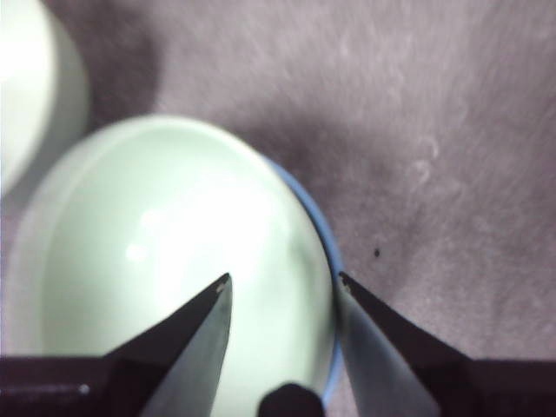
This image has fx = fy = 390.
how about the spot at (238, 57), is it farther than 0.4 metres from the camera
Nope.
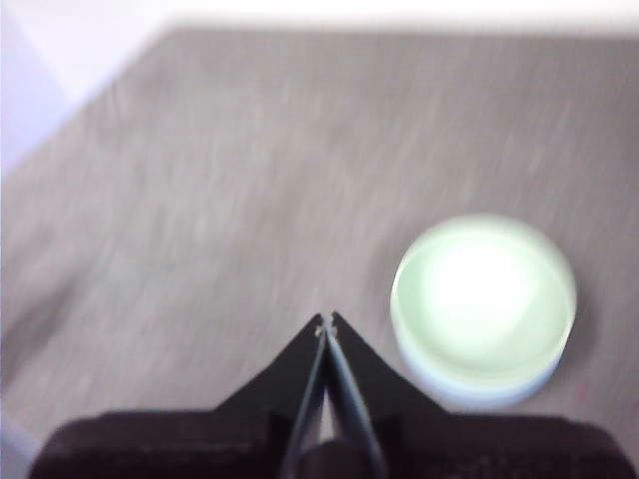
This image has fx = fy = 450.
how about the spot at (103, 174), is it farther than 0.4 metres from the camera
Yep.
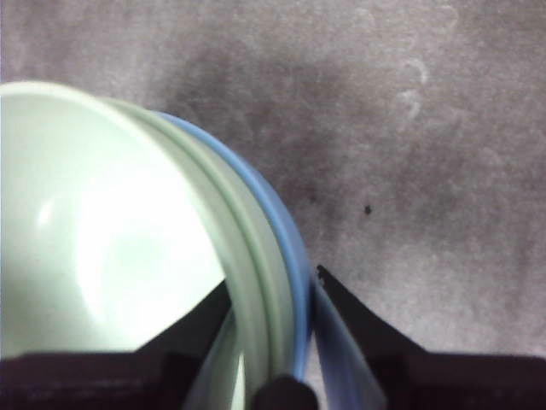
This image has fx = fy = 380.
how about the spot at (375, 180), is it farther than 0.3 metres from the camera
Nope.
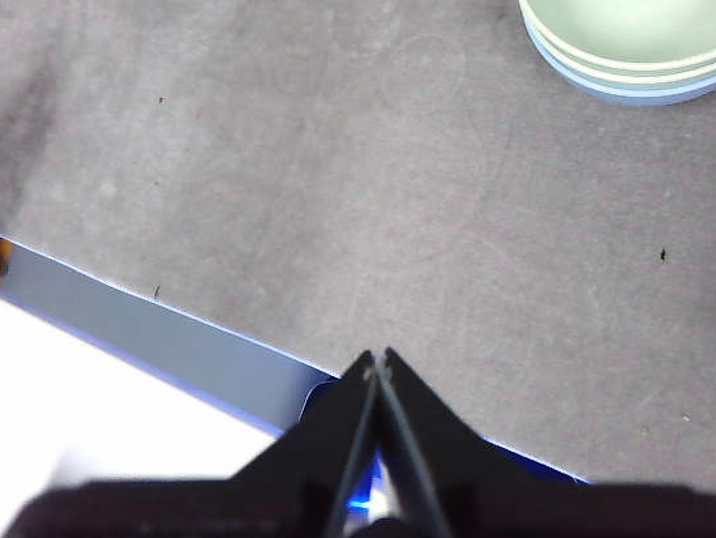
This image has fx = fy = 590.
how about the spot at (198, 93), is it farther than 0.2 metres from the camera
Yep.
